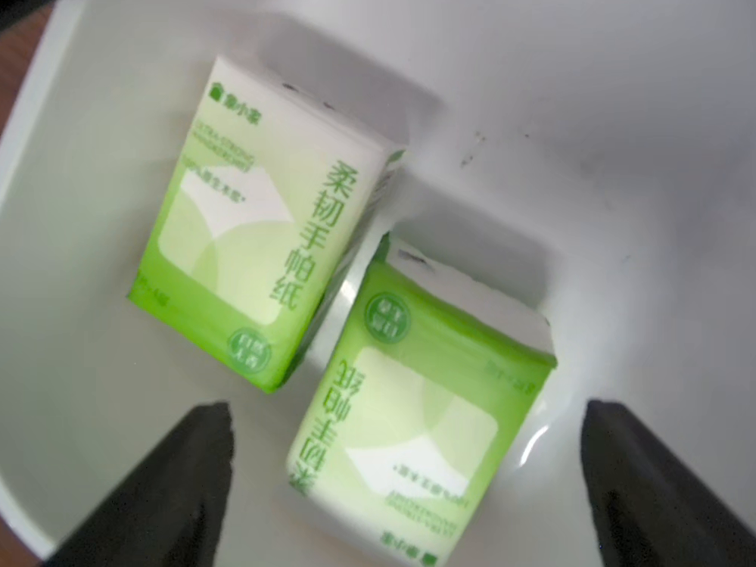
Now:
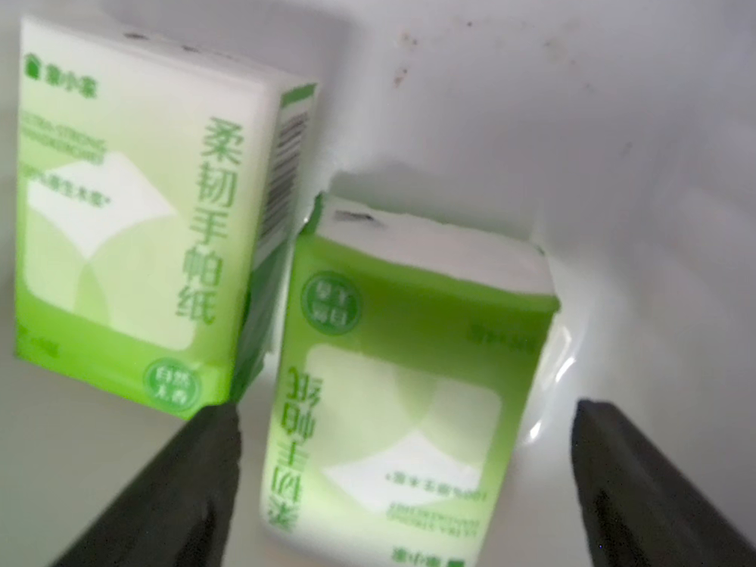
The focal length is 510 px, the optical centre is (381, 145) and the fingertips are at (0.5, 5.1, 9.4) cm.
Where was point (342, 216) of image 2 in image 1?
[404, 255]
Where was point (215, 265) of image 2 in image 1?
[309, 266]
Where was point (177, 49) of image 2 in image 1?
[320, 104]
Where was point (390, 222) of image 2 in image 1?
[438, 269]
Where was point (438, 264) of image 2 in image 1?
[471, 309]
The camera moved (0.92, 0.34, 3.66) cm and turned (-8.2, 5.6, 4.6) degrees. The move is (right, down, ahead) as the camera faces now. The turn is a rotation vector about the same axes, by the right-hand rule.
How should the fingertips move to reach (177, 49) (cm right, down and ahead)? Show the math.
Same point in image 1: (320, 104)
Lens distortion: small
Corrected for the turn = (320, 104) rotated by (8.2, -5.6, -4.6) degrees = (260, 35)
Shift in x = 260 - 177 = 83 px
Pixels from centre = 260 - 381 = -121 px
Depth = (focal length * move right - pixels from centre * move ahead) / shift = (510 * 0.92 - (-121) * 3.66) / 83 = (469.2 - (-442.86)) / 83 = 912.06 / 83 = 11.0 cm
Right of the camera: about -4.4 cm
Down from the camera: about -1.9 cm
Offset = (right, down, depth) - fingertips = (-4.4, -1.9, 11.0) - (0.5, 5.1, 9.4) = (-4.9, -7.0, 1.6) cm
Would closing now pinch that exact spot? no
